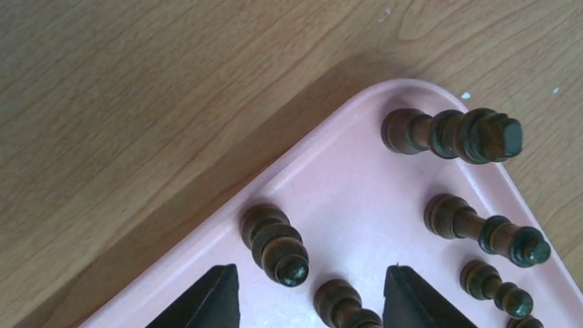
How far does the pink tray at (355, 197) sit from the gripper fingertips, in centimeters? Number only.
5.6
